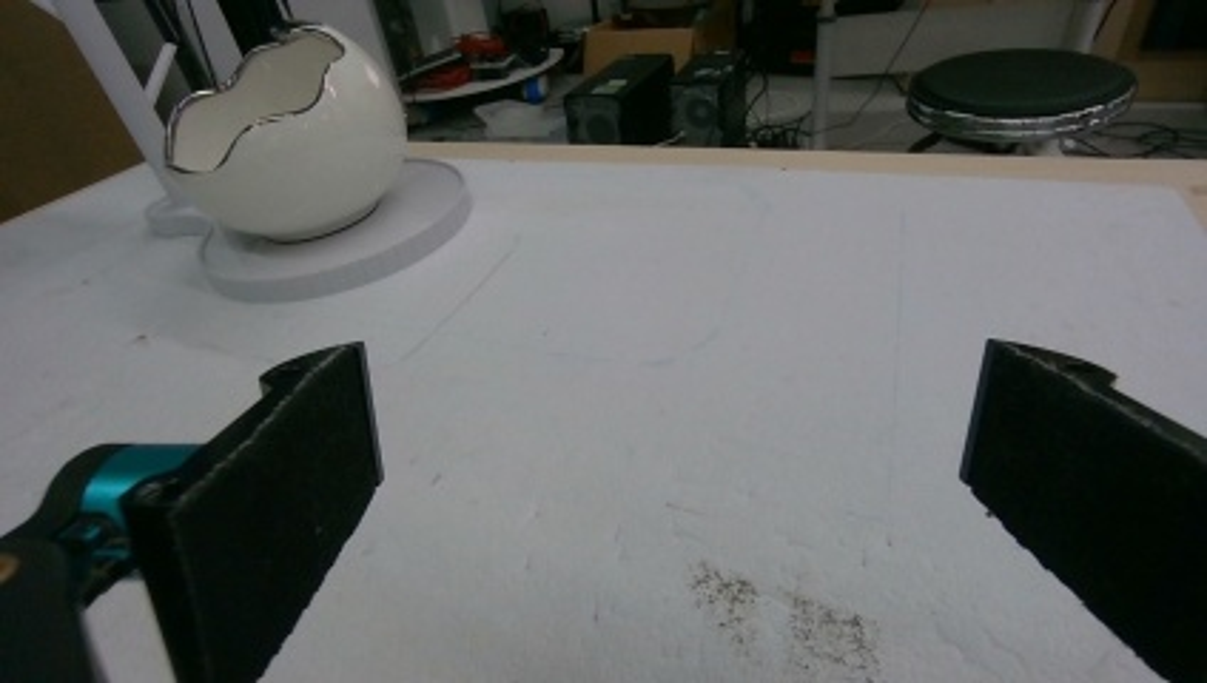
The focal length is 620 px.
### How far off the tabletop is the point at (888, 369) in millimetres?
0 mm

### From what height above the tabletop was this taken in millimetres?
164 mm

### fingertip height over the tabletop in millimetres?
88 mm

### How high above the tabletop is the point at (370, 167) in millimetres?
51 mm

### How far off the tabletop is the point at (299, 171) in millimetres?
62 mm

